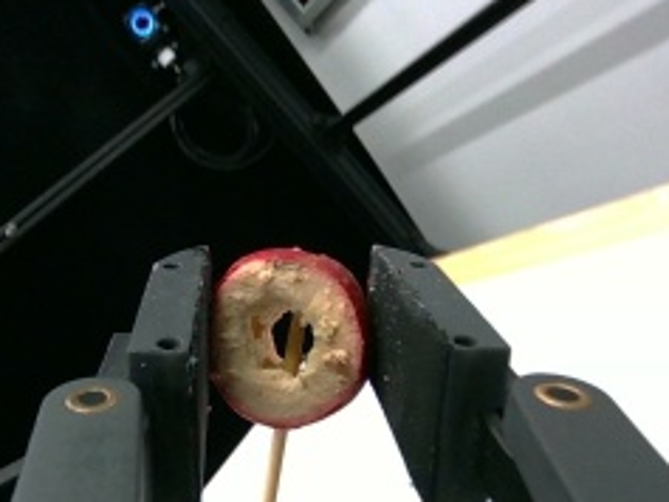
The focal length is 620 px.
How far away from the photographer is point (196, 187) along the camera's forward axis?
60.79 inches

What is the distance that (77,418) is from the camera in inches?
2.32

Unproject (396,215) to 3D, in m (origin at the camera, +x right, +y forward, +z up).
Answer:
(0.160, 1.713, 0.095)

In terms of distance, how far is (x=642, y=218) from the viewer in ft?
1.534

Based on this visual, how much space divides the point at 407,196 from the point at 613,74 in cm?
64.7

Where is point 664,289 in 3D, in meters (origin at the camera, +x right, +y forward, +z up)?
(0.175, 0.359, -0.021)

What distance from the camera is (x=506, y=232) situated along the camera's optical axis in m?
1.807

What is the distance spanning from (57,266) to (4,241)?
13.2cm

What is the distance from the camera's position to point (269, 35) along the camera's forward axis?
64.44 inches

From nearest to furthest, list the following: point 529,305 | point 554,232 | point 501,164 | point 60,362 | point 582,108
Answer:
point 529,305 < point 554,232 < point 60,362 < point 582,108 < point 501,164

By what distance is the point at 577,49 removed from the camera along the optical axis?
4.755ft

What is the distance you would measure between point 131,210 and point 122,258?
12.0 cm

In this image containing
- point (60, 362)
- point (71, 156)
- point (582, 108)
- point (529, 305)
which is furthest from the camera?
point (582, 108)

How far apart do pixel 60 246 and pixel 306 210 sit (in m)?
0.681

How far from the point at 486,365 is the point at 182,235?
1.475 metres

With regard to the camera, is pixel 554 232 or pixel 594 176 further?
pixel 594 176

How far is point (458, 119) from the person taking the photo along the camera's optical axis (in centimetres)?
169.3

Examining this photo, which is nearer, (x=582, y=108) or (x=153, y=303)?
(x=153, y=303)

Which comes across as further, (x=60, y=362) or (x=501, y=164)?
(x=501, y=164)

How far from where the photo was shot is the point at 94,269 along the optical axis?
4.418ft

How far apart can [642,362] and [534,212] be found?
1460 millimetres

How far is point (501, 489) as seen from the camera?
0.072m

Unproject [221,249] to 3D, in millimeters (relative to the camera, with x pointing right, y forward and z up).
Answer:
(-291, 1549, 4)
